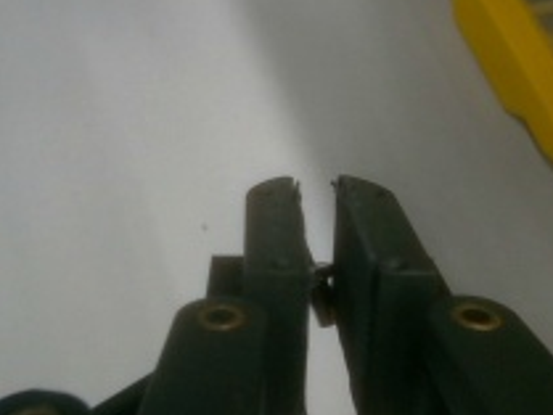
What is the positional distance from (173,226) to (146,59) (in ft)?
0.233

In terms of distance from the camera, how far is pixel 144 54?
22.9 cm

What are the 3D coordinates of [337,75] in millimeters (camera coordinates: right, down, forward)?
(25, -55, 236)

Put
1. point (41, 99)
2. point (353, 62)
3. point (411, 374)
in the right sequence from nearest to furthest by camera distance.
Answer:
point (411, 374) → point (41, 99) → point (353, 62)

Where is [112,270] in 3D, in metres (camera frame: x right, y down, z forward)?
(-0.057, 0.022, 0.200)

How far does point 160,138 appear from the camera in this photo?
0.218 meters

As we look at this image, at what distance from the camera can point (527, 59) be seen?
0.221 metres

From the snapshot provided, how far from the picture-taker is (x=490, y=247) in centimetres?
22.0

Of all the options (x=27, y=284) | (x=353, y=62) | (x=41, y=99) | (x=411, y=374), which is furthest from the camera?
(x=353, y=62)

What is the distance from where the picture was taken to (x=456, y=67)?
0.801 ft

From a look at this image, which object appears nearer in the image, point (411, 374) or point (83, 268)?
point (411, 374)

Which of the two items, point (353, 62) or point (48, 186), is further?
point (353, 62)

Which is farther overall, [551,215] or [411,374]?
[551,215]

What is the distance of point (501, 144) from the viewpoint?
0.771 feet

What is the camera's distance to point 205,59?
23.2cm

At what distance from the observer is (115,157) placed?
214 mm

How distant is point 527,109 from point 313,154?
0.282 feet

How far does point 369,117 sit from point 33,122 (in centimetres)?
13.1

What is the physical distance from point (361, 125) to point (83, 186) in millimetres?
109

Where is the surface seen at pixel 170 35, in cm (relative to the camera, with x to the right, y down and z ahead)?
(-4.4, -7.1, 23.3)

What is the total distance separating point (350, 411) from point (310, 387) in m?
0.015

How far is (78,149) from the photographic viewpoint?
21.3 cm

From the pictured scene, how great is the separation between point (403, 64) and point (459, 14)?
34 mm
